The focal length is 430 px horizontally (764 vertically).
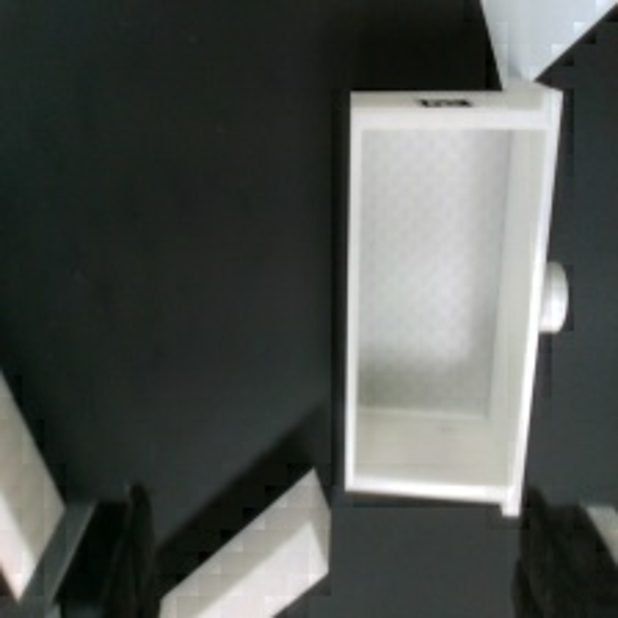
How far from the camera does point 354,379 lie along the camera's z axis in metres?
0.22

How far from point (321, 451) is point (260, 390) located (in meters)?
0.04

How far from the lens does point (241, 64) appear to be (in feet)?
0.73

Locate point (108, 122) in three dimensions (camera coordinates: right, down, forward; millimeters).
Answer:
(-108, -54, 232)

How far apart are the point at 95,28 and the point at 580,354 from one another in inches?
10.79

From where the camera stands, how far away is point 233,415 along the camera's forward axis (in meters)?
0.26

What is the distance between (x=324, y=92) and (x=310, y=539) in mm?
134

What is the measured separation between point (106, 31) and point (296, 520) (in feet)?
0.58

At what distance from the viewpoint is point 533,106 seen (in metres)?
0.18

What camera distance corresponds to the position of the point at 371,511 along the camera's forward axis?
0.27 m

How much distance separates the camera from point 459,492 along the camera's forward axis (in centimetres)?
21.1

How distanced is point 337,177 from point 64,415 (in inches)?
7.34

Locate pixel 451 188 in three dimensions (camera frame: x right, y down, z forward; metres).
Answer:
(0.070, -0.033, 0.223)

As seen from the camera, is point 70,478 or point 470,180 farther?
point 70,478

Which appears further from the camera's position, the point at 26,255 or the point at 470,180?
the point at 26,255

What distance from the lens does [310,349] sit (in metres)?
0.25

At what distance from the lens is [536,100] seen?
0.18m

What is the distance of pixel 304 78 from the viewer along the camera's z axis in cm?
22.1

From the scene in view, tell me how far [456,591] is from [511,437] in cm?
9.0

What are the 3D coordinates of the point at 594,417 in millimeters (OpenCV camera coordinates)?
(157, 36, 244)

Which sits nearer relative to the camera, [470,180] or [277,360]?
[470,180]
